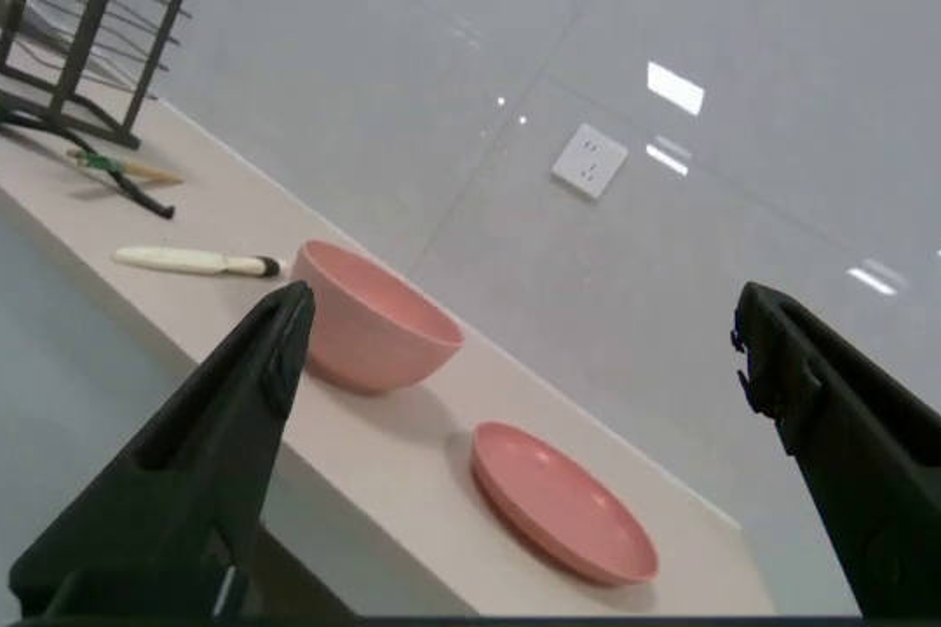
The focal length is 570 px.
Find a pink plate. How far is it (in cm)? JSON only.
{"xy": [546, 493], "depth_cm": 46.8}
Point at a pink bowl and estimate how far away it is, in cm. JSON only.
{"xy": [385, 338], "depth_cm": 37.1}
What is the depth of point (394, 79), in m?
0.941
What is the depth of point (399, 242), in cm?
93.5
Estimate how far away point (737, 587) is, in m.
0.590
